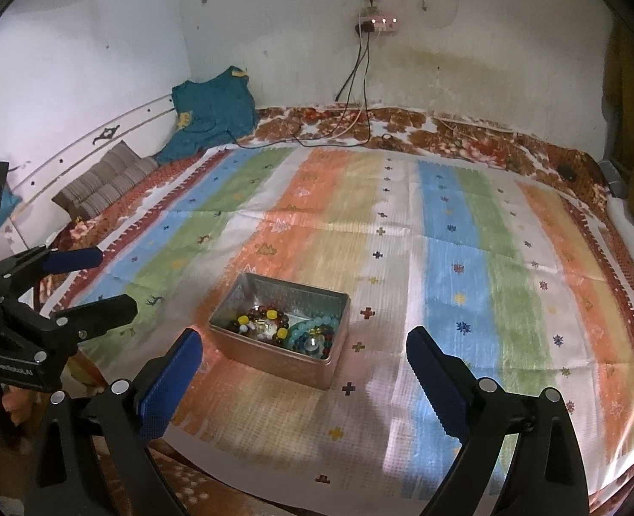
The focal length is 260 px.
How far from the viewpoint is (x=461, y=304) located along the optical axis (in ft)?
1.124

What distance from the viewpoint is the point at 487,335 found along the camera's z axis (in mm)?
296

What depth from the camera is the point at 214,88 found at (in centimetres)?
100.3

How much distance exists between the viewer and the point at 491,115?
79.2 centimetres

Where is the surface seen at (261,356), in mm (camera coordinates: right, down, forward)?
(-58, 103, 260)

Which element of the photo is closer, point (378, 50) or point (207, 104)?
point (378, 50)

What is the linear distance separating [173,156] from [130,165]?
177mm

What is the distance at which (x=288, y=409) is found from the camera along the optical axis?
9.68 inches

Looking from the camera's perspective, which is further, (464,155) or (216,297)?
(464,155)

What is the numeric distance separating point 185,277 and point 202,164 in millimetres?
541

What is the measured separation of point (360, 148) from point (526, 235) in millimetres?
546

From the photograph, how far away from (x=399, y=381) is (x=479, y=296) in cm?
19.9

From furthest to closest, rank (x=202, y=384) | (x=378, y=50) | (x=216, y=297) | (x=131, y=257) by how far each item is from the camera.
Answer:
(x=378, y=50)
(x=131, y=257)
(x=216, y=297)
(x=202, y=384)

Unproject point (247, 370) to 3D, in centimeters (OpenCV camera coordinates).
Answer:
(-8.3, 13.6, 28.9)

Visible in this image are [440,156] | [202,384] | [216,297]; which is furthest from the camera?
[440,156]

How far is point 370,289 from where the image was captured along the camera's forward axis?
0.377 m

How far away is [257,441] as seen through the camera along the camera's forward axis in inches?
8.28

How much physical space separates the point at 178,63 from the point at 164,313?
52.70 inches

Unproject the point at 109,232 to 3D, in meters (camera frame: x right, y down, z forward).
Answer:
(-0.544, -0.070, 0.527)

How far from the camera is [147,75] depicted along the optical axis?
0.807m

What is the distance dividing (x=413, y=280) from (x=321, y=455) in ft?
0.904

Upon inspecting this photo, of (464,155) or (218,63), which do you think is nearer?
(464,155)

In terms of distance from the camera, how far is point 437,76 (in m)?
0.780
